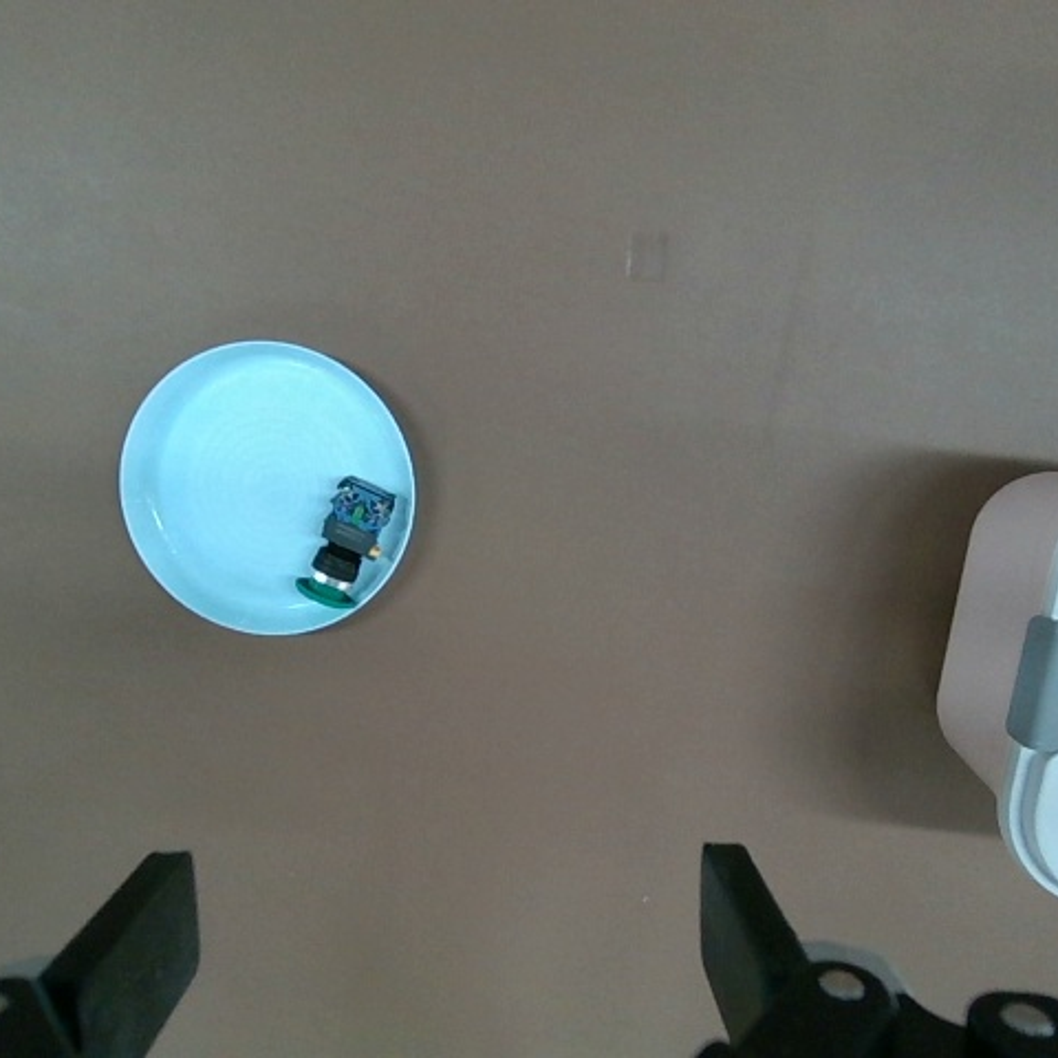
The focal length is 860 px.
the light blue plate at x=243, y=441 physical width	18.4 cm.
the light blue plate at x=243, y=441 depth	54.1 cm.
